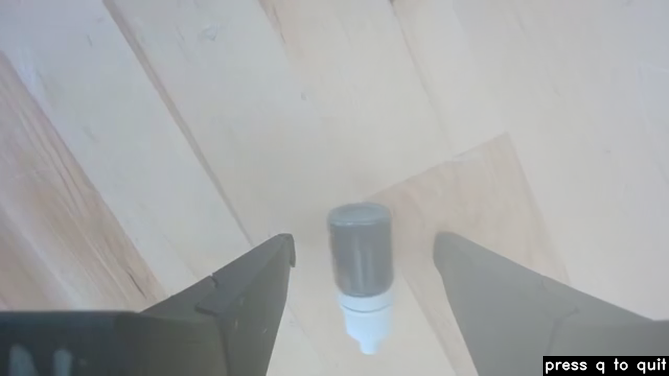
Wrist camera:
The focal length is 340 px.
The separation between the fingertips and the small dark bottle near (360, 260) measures 2 centimeters.
